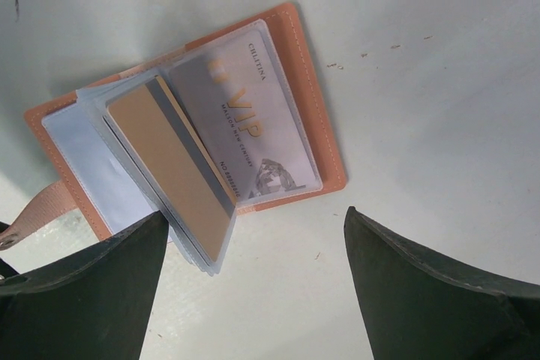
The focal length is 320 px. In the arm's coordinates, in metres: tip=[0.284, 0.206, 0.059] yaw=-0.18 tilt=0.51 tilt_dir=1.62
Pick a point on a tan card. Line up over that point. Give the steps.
Tan card: at (170, 169)
Where the gripper would land: (264, 182)
Gap right in the picture ≈ -0.037 m
Gap up in the picture ≈ 0.022 m
Picture right, in the arm's axes = (cos(yaw), sin(yaw)) = (cos(-0.18), sin(-0.18)) = (0.984, -0.179)
Picture up, in the arm's axes = (-sin(yaw), cos(yaw)) = (0.179, 0.984)
Move = gap right * picture right + gap up * picture up = -0.037 * (0.984, -0.179) + 0.022 * (0.179, 0.984) = (-0.032, 0.028) m
New position = tip + move = (0.284, 0.206) + (-0.032, 0.028) = (0.252, 0.234) m
Length of the move = sqrt((-0.032)^2 + 0.028^2) = 0.043 m
Lined up already (within 0.02 m)? 0.043 >= 0.02, so no
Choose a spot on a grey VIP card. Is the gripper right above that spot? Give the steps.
Grey VIP card: at (249, 112)
Where the gripper would land: (264, 182)
Gap right in the picture ≈ -0.008 m
Gap up in the picture ≈ 0.039 m
Picture right, in the arm's axes = (cos(yaw), sin(yaw)) = (cos(-0.18), sin(-0.18)) = (0.984, -0.179)
Picture up, in the arm's axes = (-sin(yaw), cos(yaw)) = (0.179, 0.984)
Move = gap right * picture right + gap up * picture up = -0.008 * (0.984, -0.179) + 0.039 * (0.179, 0.984) = (-0.001, 0.040) m
New position = tip + move = (0.284, 0.206) + (-0.001, 0.040) = (0.283, 0.246) m
Length of the move = sqrt((-0.001)^2 + 0.040^2) = 0.040 m
Lined up (within 0.02 m)? 0.040 >= 0.02, so no
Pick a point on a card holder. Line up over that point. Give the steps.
Card holder: at (290, 97)
Where the gripper would land: (264, 182)
Gap right in the picture ≈ 0.014 m
Gap up in the picture ≈ 0.047 m
Picture right, in the arm's axes = (cos(yaw), sin(yaw)) = (cos(-0.18), sin(-0.18)) = (0.984, -0.179)
Picture up, in the arm's axes = (-sin(yaw), cos(yaw)) = (0.179, 0.984)
Move = gap right * picture right + gap up * picture up = 0.014 * (0.984, -0.179) + 0.047 * (0.179, 0.984) = (0.022, 0.044) m
New position = tip + move = (0.284, 0.206) + (0.022, 0.044) = (0.306, 0.250) m
Length of the move = sqrt(0.022^2 + 0.044^2) = 0.049 m
Lined up already (within 0.02 m)? 0.049 >= 0.02, so no
